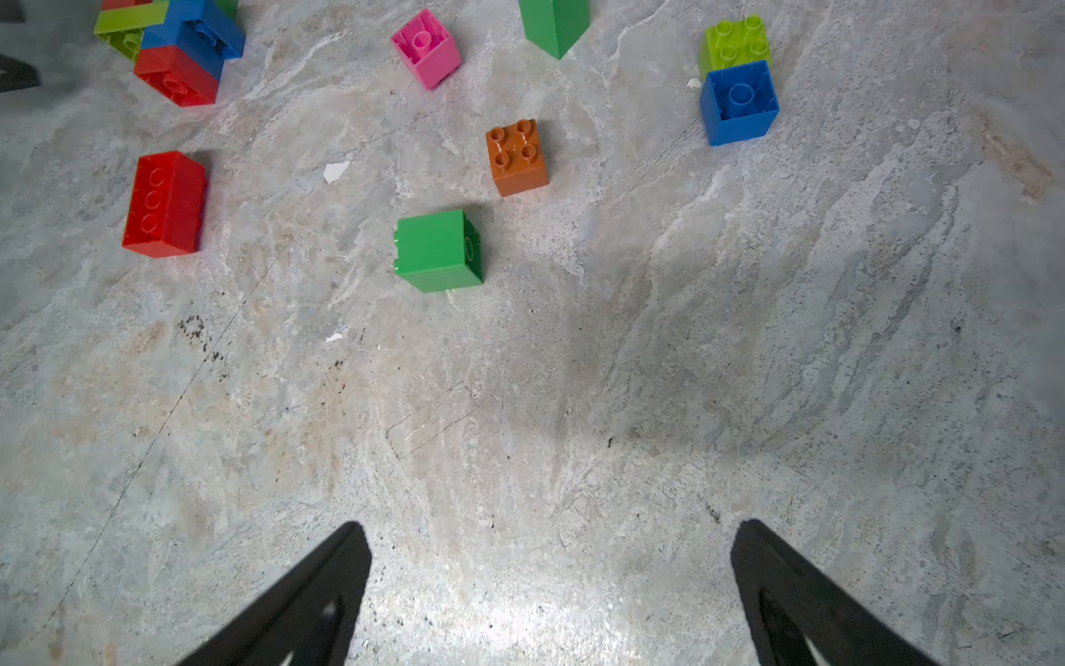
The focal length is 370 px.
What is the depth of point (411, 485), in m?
0.212
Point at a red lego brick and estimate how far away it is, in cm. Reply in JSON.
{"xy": [172, 178], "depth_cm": 25.3}
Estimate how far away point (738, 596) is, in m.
0.182
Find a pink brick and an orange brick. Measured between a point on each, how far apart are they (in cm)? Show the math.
Pink brick: pixel (427, 47), depth ~ 25.0 cm
Orange brick: pixel (519, 172), depth ~ 22.7 cm
Difference across the image ~ 10.8 cm
Depth difference = 25.0 - 22.7 = 2.3 cm
Total distance = sqrt(difference across the image**2 + depth difference**2) = sqrt(10.8**2 + 2.3**2) = 11.0 cm
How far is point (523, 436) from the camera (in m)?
0.210
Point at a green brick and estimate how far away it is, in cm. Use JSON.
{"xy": [438, 241], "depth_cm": 20.7}
